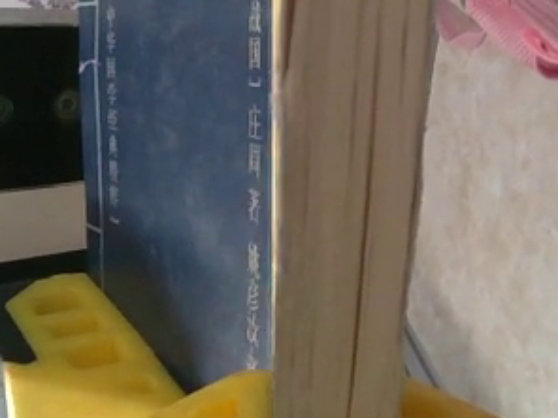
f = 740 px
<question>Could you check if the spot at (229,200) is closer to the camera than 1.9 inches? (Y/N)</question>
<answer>N</answer>
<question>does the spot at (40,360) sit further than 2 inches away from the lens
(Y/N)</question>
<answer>Y</answer>
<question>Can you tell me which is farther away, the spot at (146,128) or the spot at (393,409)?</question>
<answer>spot at (146,128)</answer>
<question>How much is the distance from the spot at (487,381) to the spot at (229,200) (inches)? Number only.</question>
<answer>18.4</answer>
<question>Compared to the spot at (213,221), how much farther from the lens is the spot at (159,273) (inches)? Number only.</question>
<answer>0.8</answer>
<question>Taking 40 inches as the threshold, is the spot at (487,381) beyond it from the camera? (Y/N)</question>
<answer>N</answer>
